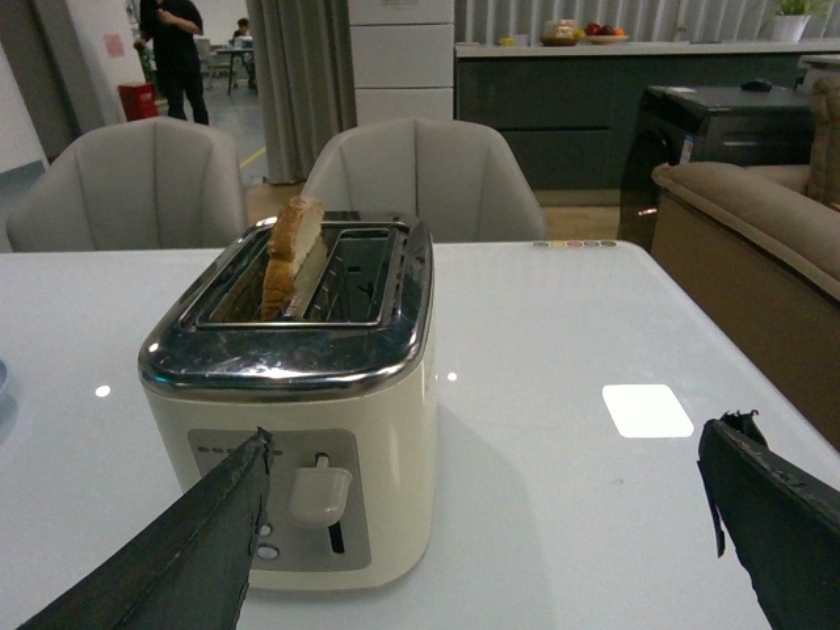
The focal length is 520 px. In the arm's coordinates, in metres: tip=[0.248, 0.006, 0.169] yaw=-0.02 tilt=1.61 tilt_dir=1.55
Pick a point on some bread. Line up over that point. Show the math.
Bread: pixel (293, 242)
Spot straight below the gripper: below the image
Error right in the image ~ -0.089 m
Error up in the image ~ 0.226 m
Image right, in the arm's axes = (cos(yaw), sin(yaw)) = (cos(-0.02), sin(-0.02)) = (1.000, -0.020)
Image up, in the arm's axes = (-sin(yaw), cos(yaw)) = (0.020, 1.000)
Move = error right * image right + error up * image up = -0.089 * (1.000, -0.020) + 0.226 * (0.020, 1.000) = (-0.084, 0.228) m
New position = tip + move = (0.248, 0.006) + (-0.084, 0.228) = (0.164, 0.234) m
Distance to move = sqrt((-0.084)**2 + 0.228**2) = 0.243 m
Already lined up (within 0.02 m)? 0.243 >= 0.02, so no
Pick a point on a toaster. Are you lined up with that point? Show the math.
Toaster: pixel (303, 382)
Spot straight below the gripper: below the image
Error right in the image ~ -0.065 m
Error up in the image ~ 0.121 m
Image right, in the arm's axes = (cos(yaw), sin(yaw)) = (cos(-0.02), sin(-0.02)) = (1.000, -0.020)
Image up, in the arm's axes = (-sin(yaw), cos(yaw)) = (0.020, 1.000)
Move = error right * image right + error up * image up = -0.065 * (1.000, -0.020) + 0.121 * (0.020, 1.000) = (-0.063, 0.122) m
New position = tip + move = (0.248, 0.006) + (-0.063, 0.122) = (0.185, 0.128) m
Distance to move = sqrt((-0.063)**2 + 0.122**2) = 0.137 m
Lined up (within 0.02 m)? 0.137 >= 0.02, so no
